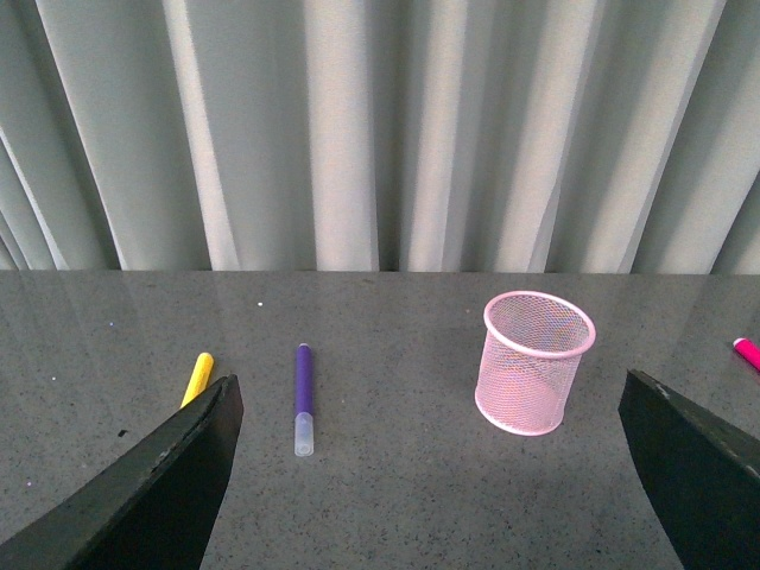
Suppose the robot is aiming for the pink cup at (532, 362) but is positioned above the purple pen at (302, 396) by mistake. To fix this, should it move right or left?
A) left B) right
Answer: B) right
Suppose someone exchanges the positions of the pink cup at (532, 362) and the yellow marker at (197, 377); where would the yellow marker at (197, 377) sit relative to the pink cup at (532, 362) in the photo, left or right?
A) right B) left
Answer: A) right
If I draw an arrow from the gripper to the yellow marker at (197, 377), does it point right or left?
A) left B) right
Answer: A) left
